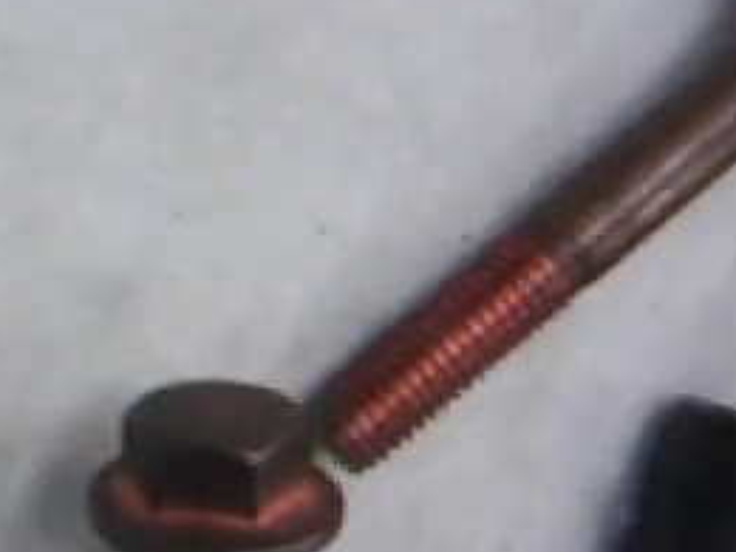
camera proximity the bolt located at x=216, y=482 vs the point at x=213, y=307	the bolt located at x=216, y=482
the point at x=202, y=547 range from camera	9.9 cm
estimated depth of the point at x=123, y=539	9.9 cm
the point at x=259, y=530 camera depth	10.0 cm
